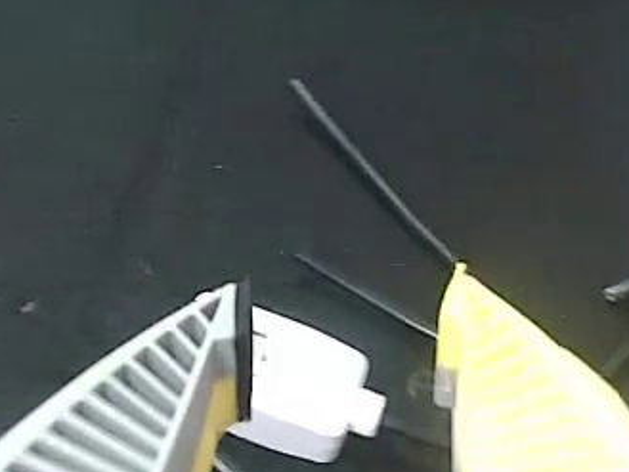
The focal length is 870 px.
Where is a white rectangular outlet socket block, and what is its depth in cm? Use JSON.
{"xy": [308, 398], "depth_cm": 22.5}
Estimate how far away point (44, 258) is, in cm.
26.8
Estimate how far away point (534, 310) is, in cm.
27.7
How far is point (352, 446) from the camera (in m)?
0.237
